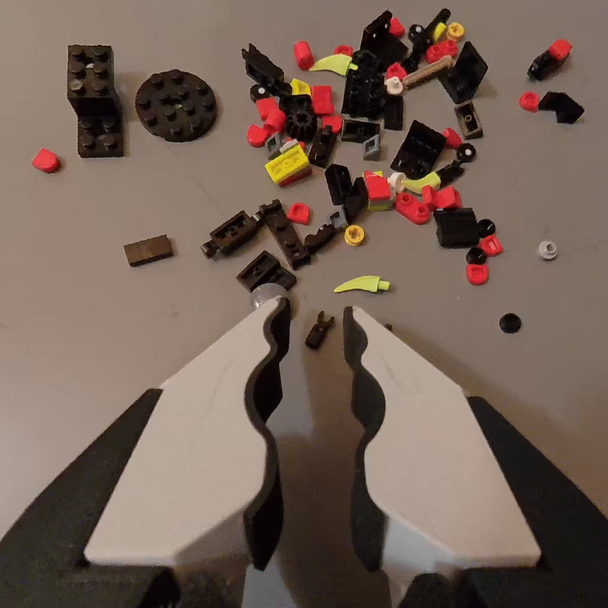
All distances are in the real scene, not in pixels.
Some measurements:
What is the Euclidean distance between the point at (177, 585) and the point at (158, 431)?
approx 3.0 centimeters
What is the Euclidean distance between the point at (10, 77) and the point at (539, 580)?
approx 24.1 centimeters
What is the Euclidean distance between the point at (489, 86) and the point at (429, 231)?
approx 8.2 centimeters
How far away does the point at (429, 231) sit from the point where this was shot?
Its depth is about 18.4 centimeters.
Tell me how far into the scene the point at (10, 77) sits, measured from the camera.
Depth: 19.5 centimeters.
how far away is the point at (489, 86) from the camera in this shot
About 21.1 centimeters.
